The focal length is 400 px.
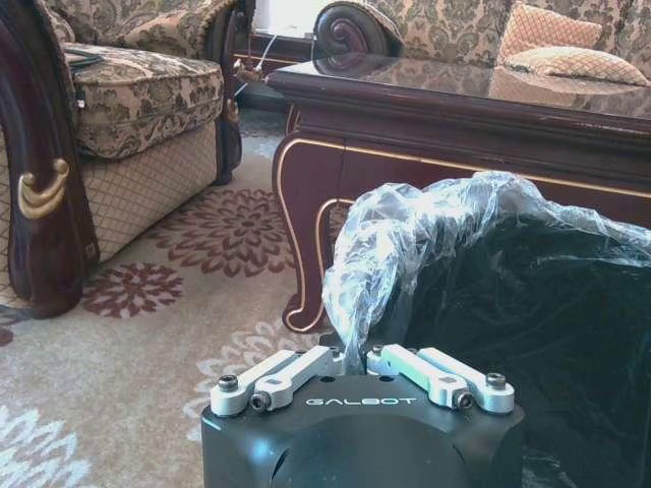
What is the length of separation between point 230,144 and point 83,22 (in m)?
0.565

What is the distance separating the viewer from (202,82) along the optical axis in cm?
105.0

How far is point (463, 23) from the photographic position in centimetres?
200.7

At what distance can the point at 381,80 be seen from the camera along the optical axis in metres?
0.593

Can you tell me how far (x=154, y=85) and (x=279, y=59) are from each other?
1077 millimetres

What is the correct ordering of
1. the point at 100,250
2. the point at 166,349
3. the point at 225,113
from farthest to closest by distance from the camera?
the point at 225,113 → the point at 100,250 → the point at 166,349

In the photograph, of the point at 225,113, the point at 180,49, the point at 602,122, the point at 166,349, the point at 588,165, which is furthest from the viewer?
the point at 225,113

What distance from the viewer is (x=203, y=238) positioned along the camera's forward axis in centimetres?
114.5

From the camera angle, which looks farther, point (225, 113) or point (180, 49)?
point (225, 113)

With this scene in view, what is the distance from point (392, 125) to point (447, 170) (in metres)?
0.110

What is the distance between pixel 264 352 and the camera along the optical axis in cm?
78.3

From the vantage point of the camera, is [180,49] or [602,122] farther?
[180,49]

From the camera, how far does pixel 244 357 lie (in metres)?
0.770

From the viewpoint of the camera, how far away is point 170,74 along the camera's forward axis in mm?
927

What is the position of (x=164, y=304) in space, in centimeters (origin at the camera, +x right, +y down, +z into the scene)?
(-35.6, 12.1, 87.6)

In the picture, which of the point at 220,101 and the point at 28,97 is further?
the point at 220,101

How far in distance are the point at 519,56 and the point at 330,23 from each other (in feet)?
2.765

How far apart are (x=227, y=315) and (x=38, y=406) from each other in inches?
13.99

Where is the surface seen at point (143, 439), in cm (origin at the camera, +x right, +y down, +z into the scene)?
(-27.7, 28.9, 60.2)

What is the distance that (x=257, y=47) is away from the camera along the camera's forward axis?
1.801 m

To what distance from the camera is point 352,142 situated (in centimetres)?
62.9

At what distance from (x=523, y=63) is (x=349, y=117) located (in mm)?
1419

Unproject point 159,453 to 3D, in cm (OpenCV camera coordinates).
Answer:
(-24.7, 30.2, 58.6)
